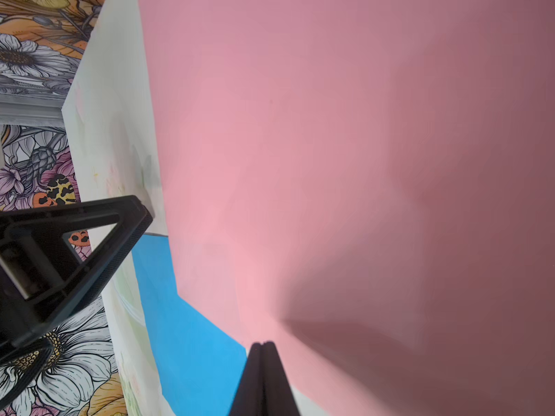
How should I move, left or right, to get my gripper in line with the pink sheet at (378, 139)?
I'm going with right.

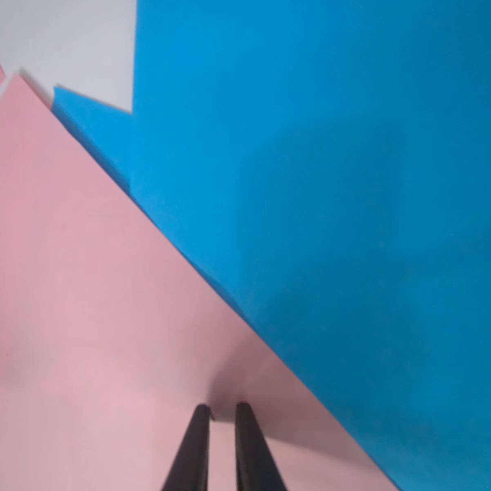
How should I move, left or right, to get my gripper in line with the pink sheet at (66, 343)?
I'm going with left.

